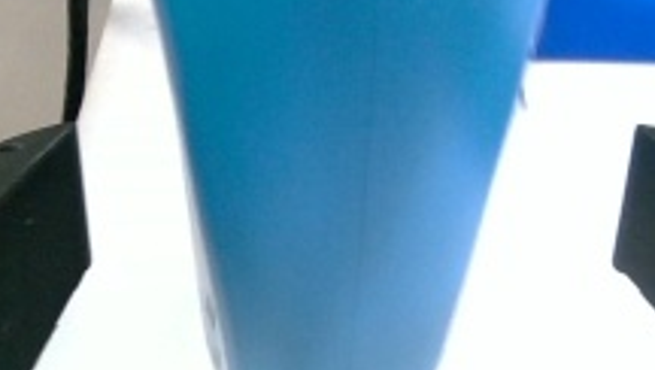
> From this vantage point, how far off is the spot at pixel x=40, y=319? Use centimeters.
9
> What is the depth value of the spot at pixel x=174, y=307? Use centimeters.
22
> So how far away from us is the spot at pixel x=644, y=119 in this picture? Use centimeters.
29
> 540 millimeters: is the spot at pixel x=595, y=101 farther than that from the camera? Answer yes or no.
no
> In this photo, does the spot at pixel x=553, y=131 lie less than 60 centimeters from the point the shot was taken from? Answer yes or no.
yes
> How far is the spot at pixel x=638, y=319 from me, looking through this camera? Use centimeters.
23
